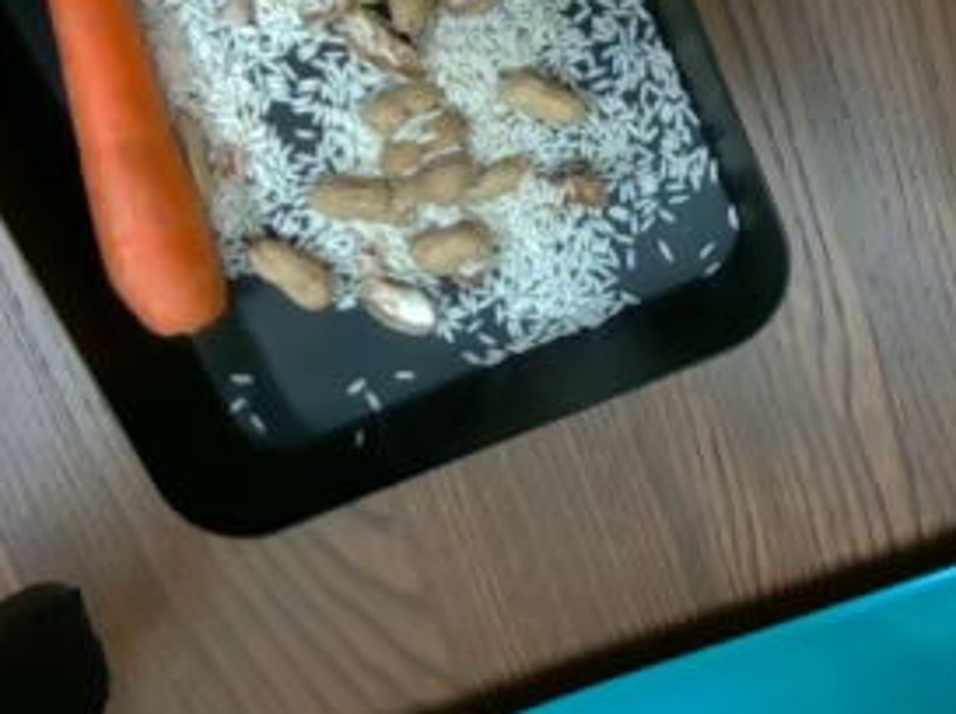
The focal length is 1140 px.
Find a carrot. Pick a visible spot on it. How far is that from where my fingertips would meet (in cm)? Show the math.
Where the fingertips would meet: pixel (635, 651), depth ≈ 9.5 cm
Carrot: pixel (155, 229), depth ≈ 30.9 cm
Ahead = object depth - fingertip depth = 30.9 - 9.5 = 21.4 cm
Right of the fingertips ≈ -13.3 cm
Down from the fingertips ≈ -3.9 cm
Straight-line distance = sqrt(ahead^2 + right^2 + down^2) = sqrt(21.4^2 + (-13.3)^2 + (-3.9)^2) = 25.5 cm
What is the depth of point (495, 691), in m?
0.377
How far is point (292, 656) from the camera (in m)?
0.372
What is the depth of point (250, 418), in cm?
35.0
